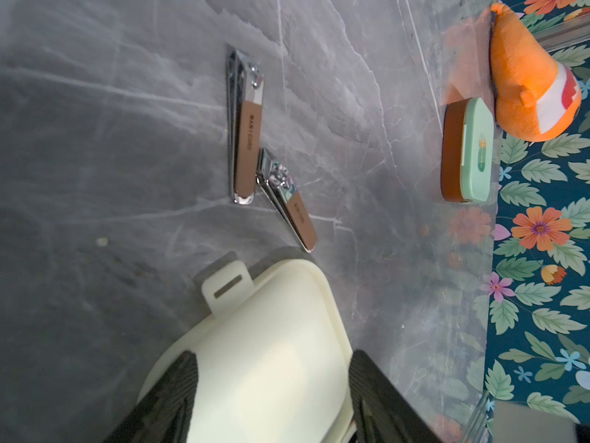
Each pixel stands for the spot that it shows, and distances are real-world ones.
What's the distance between the spot at pixel <181, 217> and the spot at pixel <426, 194>? 25.8 centimeters.
How far from the camera would you say the spot at pixel <333, 14> is? 15.2 centimeters.
Compare the depth of the spot at pixel <142, 241> and the spot at pixel <516, 35>. Which is farther? The spot at pixel <516, 35>.
